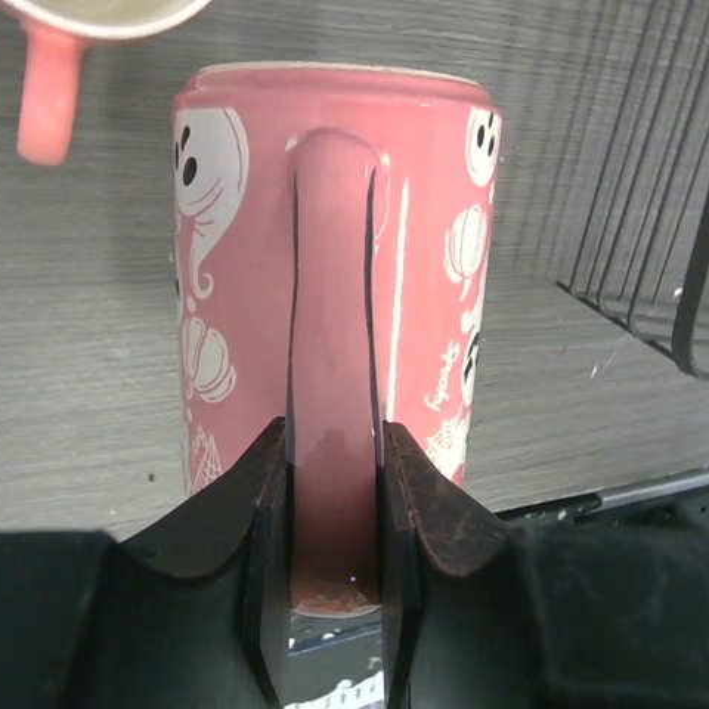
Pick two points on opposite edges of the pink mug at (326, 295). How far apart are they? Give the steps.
Real size ≈ 11.0 cm
Endpoints: (307, 611), (340, 66)
Apparent size = √((340 − 307)² + (611 − 66)²) = 546 px
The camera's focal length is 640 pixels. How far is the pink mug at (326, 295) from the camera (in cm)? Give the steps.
Distance = focal length × real size / apparent size = 640 × 11.0 / 546 = 12.9 cm
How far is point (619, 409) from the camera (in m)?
0.448
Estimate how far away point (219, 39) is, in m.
0.265
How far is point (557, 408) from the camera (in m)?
0.422
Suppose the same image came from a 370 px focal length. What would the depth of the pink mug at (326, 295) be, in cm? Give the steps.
Distance = focal length × real size / apparent size = 370 × 11.0 / 546 = 7.5 cm
